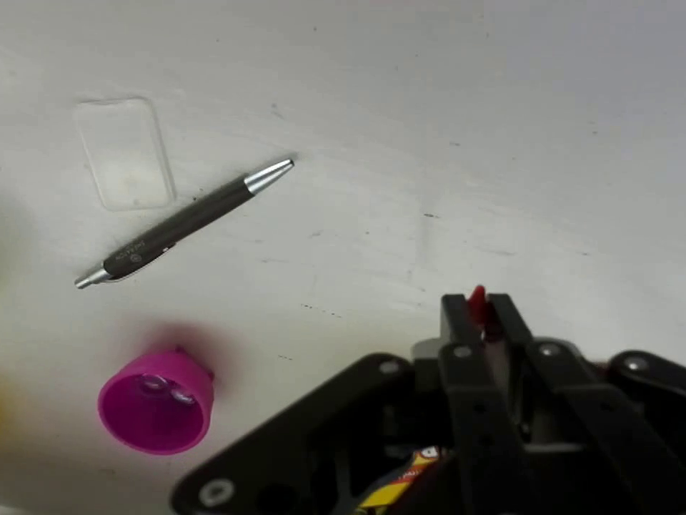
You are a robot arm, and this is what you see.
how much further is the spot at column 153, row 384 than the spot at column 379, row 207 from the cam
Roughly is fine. about 50 millimeters
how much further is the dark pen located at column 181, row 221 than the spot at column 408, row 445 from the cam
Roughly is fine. about 148 millimeters
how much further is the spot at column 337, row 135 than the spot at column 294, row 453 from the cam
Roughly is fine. about 158 millimeters
